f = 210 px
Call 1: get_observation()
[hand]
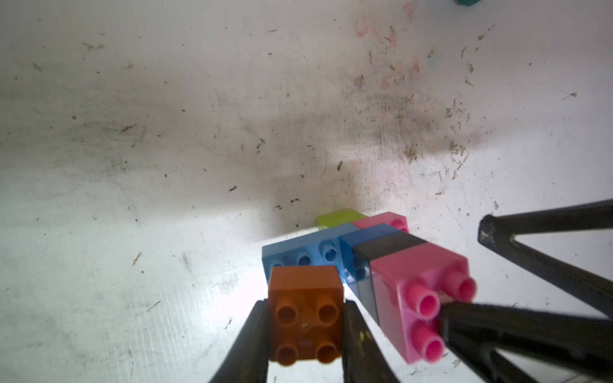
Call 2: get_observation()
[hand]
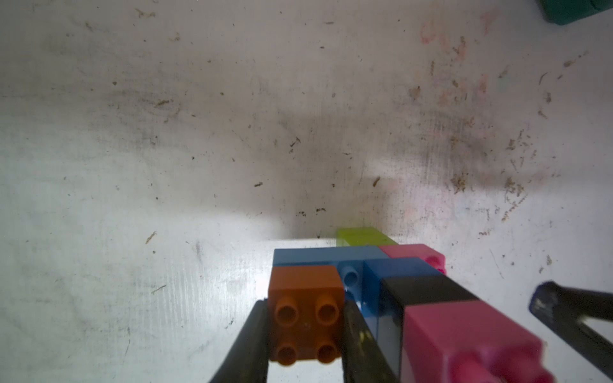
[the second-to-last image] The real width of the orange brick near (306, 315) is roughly 2.9 centimeters.
